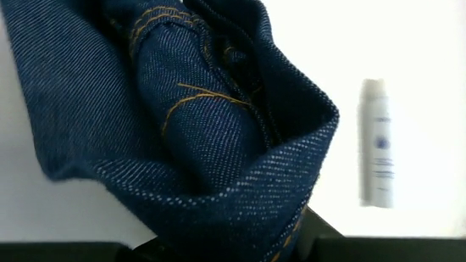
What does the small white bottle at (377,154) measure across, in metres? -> 0.030
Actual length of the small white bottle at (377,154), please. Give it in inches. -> 5.9
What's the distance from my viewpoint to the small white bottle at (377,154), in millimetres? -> 389
